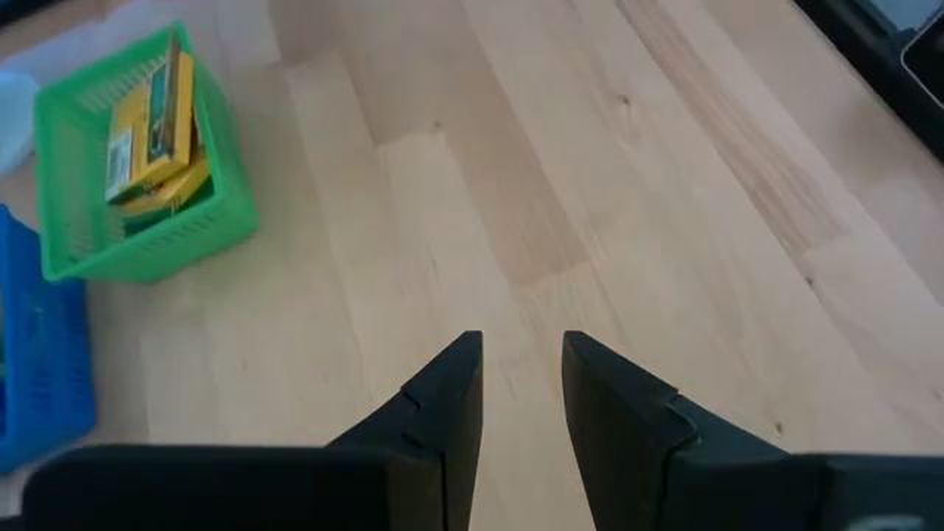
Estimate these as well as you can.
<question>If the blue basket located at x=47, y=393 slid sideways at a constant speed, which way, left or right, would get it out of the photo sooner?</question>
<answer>Left.</answer>
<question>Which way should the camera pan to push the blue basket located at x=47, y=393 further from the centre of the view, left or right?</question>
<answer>Right.</answer>
